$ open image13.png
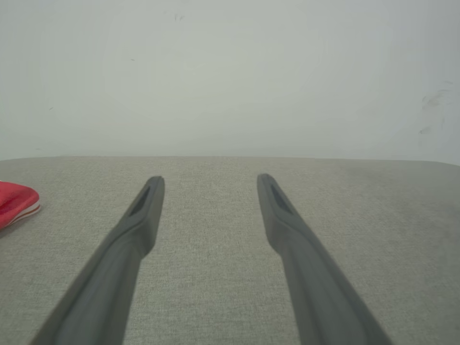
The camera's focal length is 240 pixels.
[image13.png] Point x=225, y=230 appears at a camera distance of twenty-eight centimetres.
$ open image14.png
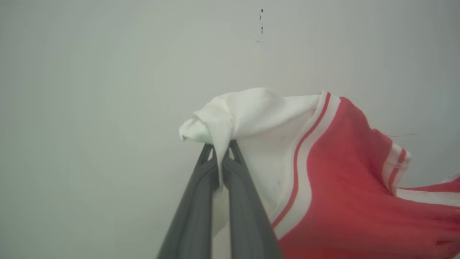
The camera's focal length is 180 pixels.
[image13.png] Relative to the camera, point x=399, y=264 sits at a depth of twenty-six centimetres.
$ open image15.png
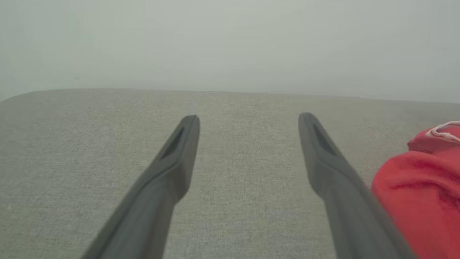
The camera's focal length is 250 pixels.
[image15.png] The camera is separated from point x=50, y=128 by thirty-six centimetres.
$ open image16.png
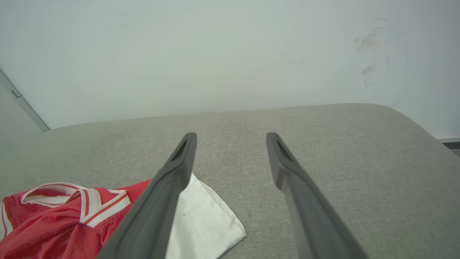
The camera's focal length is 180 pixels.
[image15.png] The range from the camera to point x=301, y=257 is twenty-one centimetres.
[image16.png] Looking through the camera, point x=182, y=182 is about eight centimetres away.
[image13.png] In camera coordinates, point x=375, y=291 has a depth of twenty-three centimetres.
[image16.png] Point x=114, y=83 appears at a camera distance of sixty-six centimetres.
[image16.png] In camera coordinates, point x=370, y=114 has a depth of thirty-nine centimetres.
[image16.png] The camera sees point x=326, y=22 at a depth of forty-nine centimetres.
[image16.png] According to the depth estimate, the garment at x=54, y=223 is nineteen centimetres from the camera.
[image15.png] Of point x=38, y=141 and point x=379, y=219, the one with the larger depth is point x=38, y=141.
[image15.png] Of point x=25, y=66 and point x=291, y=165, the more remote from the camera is point x=25, y=66.
